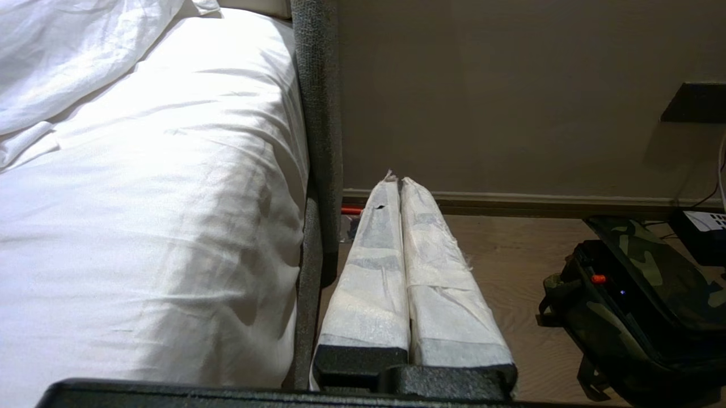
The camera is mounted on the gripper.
Which of the two, the spot at pixel 382,139 or the white bed @ 147,199, is further from the camera?
Answer: the spot at pixel 382,139
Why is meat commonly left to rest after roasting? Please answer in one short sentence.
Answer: Resting helps the meat retain its juices when it is carved.
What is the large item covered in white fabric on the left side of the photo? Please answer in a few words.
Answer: A bed
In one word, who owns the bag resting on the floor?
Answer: Unknown
What's the length of the vector from the spot at pixel 286,161 to the spot at pixel 720,269? (Unit: cm)
Answer: 115.5 cm
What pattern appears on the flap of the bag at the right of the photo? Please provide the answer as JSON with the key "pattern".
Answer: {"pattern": "camouflage"}
If you measured straight from the spot at pixel 33,73 to the white bed @ 147,199 with a ruler, what would you get? (Unit: cm)
Answer: 20.4 cm
How far into the scene is the spot at pixel 720,269, counting from the camera? (Unit: cm)
Answer: 94.4 cm
